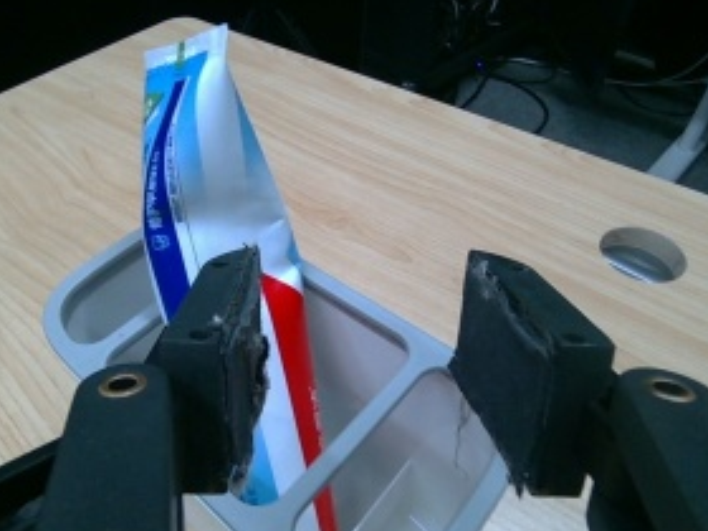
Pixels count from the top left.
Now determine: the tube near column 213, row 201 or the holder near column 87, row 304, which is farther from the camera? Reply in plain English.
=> The holder, it's more distant.
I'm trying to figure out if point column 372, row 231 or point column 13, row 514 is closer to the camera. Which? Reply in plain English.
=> That's point column 13, row 514.
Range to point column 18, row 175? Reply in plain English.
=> It's about 40.6 centimeters away.
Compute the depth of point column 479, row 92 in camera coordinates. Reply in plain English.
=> The camera is 175.4 centimeters from point column 479, row 92.
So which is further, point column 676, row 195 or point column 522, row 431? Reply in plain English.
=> The more distant is point column 676, row 195.
